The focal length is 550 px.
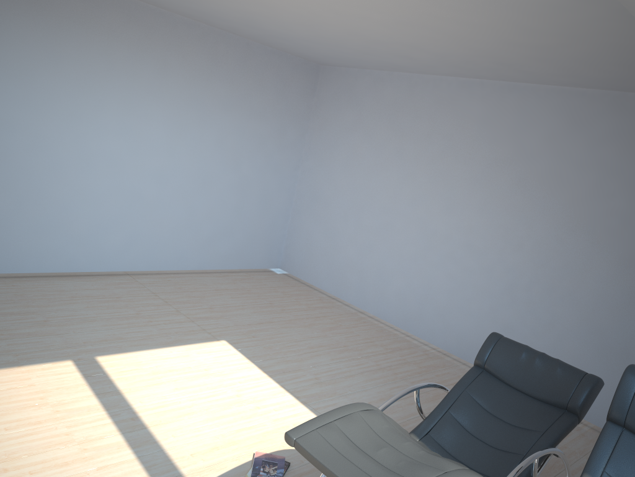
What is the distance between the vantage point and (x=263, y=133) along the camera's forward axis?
23.4 feet

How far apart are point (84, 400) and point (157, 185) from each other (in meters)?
3.18

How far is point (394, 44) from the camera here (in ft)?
16.2

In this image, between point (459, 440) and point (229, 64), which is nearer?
point (459, 440)

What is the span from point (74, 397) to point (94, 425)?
364 mm

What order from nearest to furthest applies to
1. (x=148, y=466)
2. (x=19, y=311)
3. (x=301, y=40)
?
(x=148, y=466)
(x=19, y=311)
(x=301, y=40)

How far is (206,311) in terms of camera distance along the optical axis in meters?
5.73

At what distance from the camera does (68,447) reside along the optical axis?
312 centimetres

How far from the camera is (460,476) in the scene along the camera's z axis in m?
2.38

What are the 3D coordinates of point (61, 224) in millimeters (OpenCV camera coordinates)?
(-2644, -144, 5684)

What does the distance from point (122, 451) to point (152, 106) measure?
12.9 ft

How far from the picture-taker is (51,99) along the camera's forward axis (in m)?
5.29

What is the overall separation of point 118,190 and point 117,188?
0.08ft

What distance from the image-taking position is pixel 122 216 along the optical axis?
241 inches

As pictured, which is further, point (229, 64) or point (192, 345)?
point (229, 64)

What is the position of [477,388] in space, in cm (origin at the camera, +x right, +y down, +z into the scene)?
(103, 96, 354)

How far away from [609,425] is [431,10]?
8.66 feet

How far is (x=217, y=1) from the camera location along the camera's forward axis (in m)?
4.78

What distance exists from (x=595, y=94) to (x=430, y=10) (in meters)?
2.27

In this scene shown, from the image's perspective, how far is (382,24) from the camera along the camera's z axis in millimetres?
4282

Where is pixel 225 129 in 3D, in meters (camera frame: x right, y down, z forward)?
(-1.12, -1.33, 6.72)

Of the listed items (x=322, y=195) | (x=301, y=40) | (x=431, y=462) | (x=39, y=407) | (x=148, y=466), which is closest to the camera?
(x=431, y=462)

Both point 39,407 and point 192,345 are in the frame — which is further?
point 192,345
